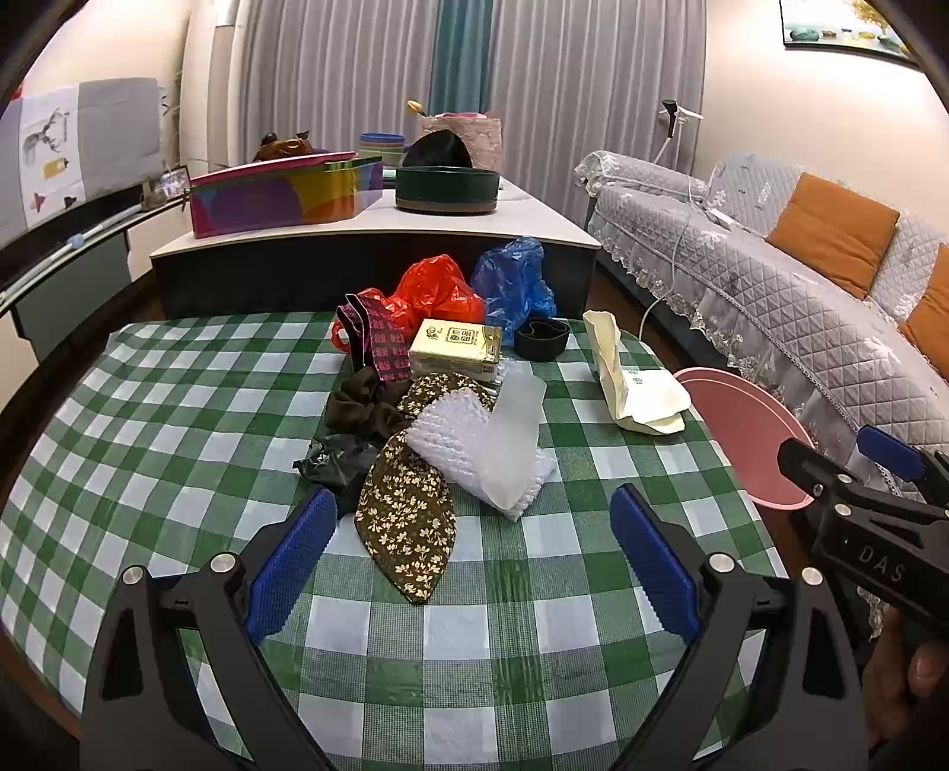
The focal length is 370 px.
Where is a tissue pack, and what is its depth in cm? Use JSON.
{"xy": [457, 347], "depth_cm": 29.8}
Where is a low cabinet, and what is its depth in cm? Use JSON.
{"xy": [380, 237], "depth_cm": 35.7}
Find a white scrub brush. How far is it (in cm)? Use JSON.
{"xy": [483, 440], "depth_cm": 22.0}
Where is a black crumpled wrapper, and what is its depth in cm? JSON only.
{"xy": [333, 462], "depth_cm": 20.2}
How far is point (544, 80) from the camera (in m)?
1.573
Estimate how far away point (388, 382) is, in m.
0.272
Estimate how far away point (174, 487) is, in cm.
18.9
